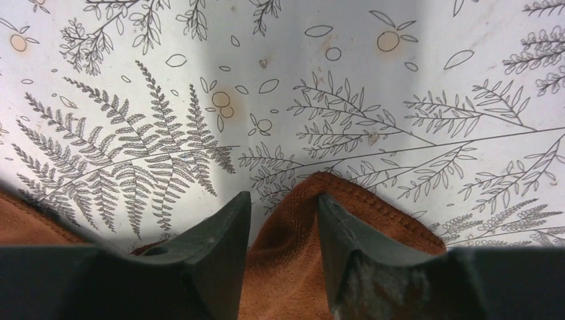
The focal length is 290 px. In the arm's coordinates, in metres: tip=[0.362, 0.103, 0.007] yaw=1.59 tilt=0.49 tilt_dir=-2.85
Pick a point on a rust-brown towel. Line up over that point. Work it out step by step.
Rust-brown towel: at (283, 293)
Spot straight below the gripper: (285, 191)
Error right in the picture ≈ 0.001 m
Error up in the picture ≈ -0.064 m
Picture right, in the arm's axes = (cos(yaw), sin(yaw)) = (cos(1.59), sin(1.59)) = (-0.019, 1.000)
Picture up, in the arm's axes = (-sin(yaw), cos(yaw)) = (-1.000, -0.019)
Move = error right × picture right + error up × picture up = 0.001 × (-0.019, 1.000) + (-0.064) × (-1.000, -0.019) = (0.064, 0.002) m
Goal = tip + move = (0.362, 0.103) + (0.064, 0.002) = (0.426, 0.105) m
Length of the move = √(0.064² + 0.002²) = 0.064 m
Lined up before moving (within 0.02 m)? 0.064 ≥ 0.02, so no
